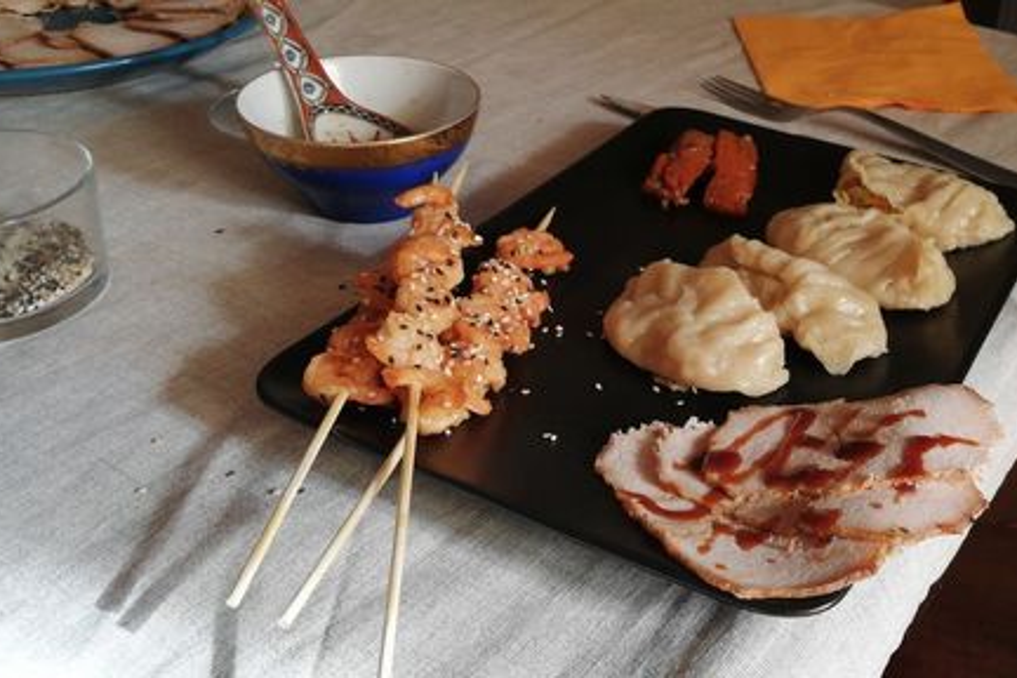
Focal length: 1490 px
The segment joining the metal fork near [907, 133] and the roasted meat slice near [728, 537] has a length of 13.4 in.
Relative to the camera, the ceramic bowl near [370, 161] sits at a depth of 24.8 in.
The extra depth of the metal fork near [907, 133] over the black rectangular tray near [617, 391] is 7.9 in.
